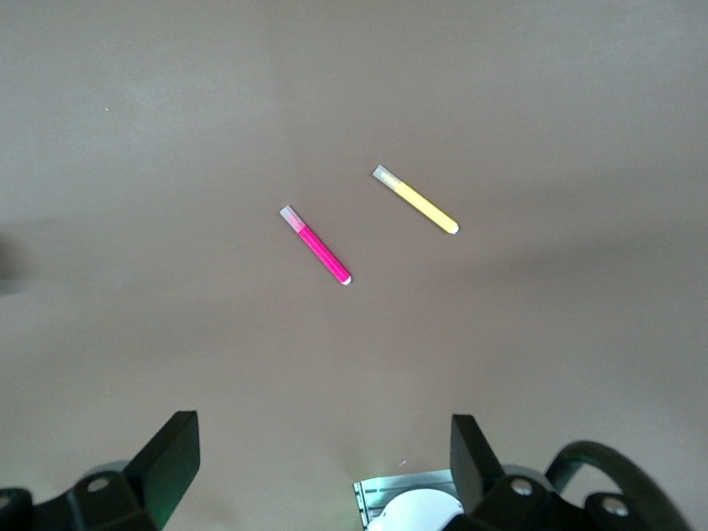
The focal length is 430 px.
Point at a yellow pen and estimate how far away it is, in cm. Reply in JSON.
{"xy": [382, 174], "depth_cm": 53.6}
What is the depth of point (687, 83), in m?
0.50
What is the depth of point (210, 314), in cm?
61.2
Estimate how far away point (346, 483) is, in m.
0.70
